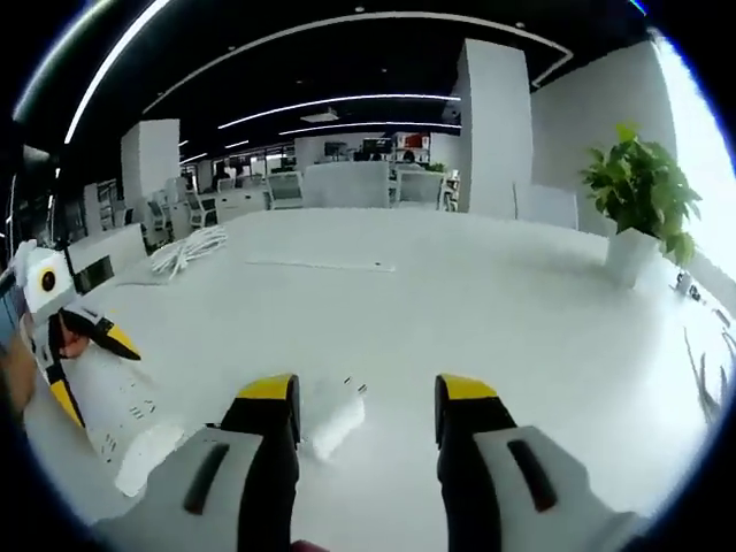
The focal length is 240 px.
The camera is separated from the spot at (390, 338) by 9 inches.
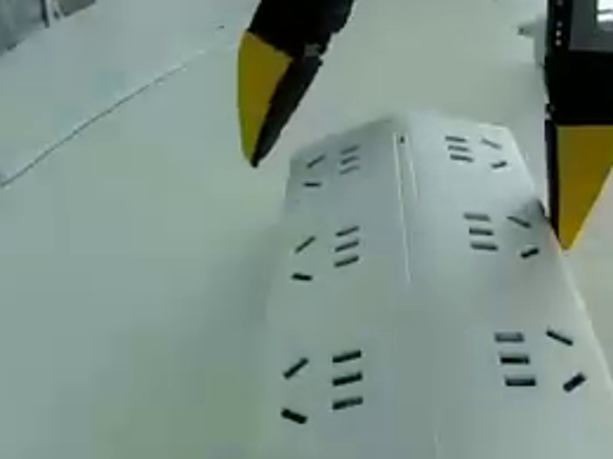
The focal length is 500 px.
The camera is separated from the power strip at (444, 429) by 4 inches.
